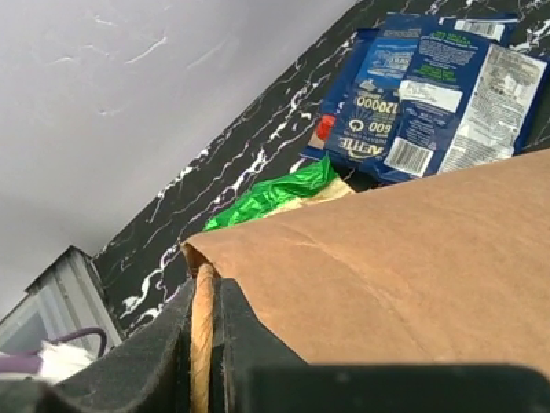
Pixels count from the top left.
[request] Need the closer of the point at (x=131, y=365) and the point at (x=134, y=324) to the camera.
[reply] the point at (x=131, y=365)
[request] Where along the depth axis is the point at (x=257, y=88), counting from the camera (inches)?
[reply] 29.6 inches
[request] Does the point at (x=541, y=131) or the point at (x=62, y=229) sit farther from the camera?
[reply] the point at (x=62, y=229)
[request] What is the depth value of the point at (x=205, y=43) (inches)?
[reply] 27.6 inches
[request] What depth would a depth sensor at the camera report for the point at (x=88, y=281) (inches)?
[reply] 28.0 inches
